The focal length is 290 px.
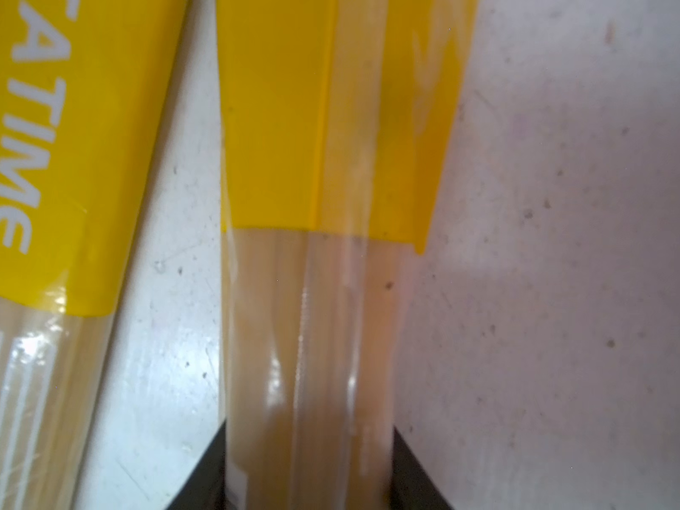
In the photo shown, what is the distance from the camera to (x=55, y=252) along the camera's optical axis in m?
0.08

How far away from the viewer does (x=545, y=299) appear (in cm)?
10.3

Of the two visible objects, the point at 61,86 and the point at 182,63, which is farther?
the point at 182,63

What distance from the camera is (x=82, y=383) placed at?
0.09 metres

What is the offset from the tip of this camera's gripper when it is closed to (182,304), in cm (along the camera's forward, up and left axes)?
(1.0, 3.2, 4.7)

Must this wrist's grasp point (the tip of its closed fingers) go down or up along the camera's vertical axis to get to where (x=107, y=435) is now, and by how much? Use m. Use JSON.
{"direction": "down", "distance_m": 0.021}

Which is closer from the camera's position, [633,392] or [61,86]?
[61,86]

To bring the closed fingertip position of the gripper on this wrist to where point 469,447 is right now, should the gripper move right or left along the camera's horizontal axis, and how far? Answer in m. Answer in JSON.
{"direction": "right", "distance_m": 0.058}

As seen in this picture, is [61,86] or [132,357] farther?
[132,357]

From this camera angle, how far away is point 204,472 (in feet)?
0.20

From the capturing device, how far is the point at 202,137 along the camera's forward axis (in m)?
0.10

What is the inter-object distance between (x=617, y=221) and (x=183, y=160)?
146 millimetres

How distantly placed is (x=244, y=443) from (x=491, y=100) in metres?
0.12

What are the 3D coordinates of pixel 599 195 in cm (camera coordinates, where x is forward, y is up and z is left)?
(10.1, 1.7, -7.9)

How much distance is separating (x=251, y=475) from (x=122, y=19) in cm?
12.4

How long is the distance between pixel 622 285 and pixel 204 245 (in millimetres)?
139

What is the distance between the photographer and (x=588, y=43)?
0.10 metres

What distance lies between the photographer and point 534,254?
0.335 ft

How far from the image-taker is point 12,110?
0.07 meters

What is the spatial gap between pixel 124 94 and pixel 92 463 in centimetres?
13.9

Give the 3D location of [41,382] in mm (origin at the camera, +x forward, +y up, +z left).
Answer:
(86, -42, 104)

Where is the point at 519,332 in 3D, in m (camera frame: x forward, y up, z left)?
(0.103, -0.024, -0.058)

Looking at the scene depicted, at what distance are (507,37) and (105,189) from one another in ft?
0.46

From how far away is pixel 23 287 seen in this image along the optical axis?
0.263 ft

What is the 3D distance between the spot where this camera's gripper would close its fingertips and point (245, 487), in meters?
0.03
